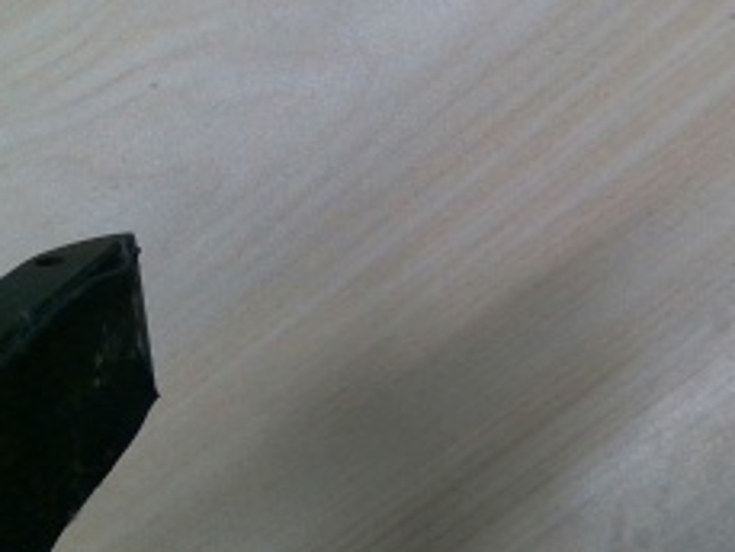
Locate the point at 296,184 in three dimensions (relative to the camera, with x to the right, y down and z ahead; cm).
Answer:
(-1.4, -1.8, 14.2)

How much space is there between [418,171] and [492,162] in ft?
0.050

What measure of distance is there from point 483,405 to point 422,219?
1.53 inches

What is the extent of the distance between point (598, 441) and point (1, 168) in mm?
131

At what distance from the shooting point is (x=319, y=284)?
14.0cm

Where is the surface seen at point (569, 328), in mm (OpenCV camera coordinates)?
(41, 11, 136)

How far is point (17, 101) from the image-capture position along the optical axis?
5.78 inches

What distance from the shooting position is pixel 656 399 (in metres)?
0.134

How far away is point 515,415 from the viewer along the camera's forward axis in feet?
0.446

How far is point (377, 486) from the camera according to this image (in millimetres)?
137

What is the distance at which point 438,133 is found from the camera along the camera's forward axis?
0.463 feet

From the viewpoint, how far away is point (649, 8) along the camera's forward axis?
0.460 ft

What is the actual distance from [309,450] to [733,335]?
88 mm

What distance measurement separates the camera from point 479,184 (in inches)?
5.50

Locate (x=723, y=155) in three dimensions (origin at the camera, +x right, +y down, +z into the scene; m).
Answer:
(0.074, -0.025, 0.137)

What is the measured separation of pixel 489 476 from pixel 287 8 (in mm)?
103

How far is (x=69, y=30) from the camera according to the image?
0.484 feet

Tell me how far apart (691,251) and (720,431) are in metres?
0.036
